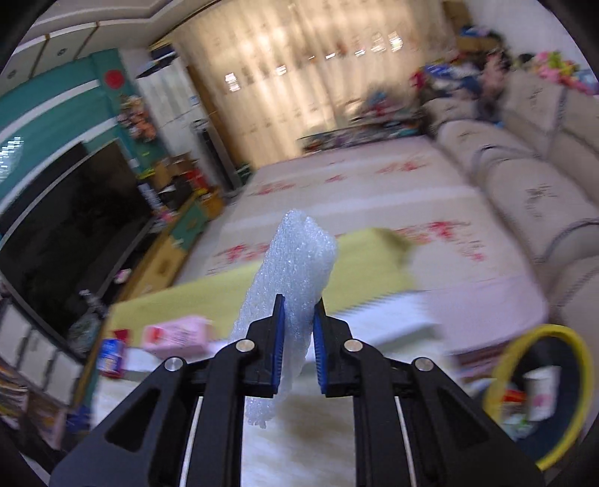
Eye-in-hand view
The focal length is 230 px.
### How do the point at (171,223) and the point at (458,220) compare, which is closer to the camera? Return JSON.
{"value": "point at (458,220)"}

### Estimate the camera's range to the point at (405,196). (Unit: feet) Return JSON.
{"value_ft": 4.1}

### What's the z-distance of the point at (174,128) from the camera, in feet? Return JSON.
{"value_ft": 6.4}

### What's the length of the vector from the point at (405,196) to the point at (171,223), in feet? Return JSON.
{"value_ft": 5.7}

